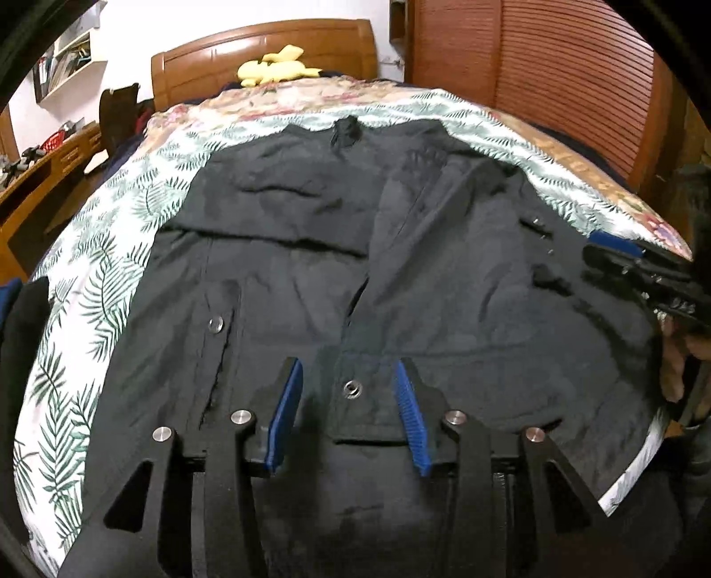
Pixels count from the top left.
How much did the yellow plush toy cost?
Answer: I can't tell what the yellow plush toy cost from a photo.
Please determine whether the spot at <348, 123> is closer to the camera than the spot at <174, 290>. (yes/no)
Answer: no
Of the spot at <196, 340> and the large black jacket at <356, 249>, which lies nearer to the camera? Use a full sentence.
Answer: Comparing the spot at <196, 340> and the large black jacket at <356, 249>, the smaller distance from the camera belongs to the spot at <196, 340>.
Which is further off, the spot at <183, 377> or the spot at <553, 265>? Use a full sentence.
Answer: Of the two, the spot at <183, 377> and the spot at <553, 265>, the farther is the spot at <553, 265>.
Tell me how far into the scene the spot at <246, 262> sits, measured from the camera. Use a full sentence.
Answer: The distance between the camera and the spot at <246, 262> comes out to 228 mm.
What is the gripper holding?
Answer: The gripper doesn't appear to be holding anything; its jaws are open above the dark garment.
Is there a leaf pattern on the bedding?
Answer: Yes, the white bedding has a green leaf pattern.
